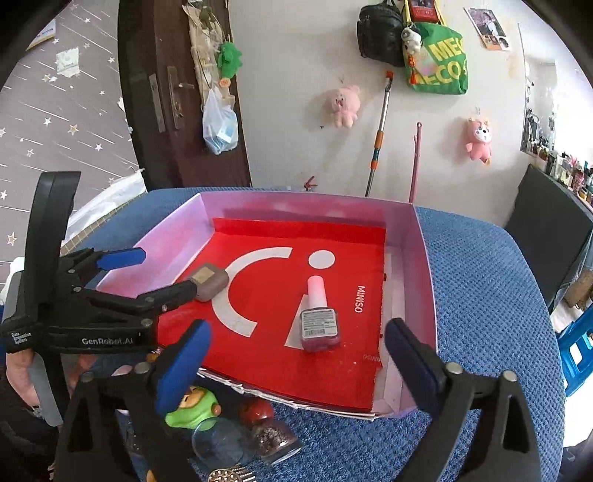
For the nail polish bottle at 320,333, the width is 0.030 m.
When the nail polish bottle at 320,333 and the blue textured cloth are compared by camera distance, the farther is the blue textured cloth.
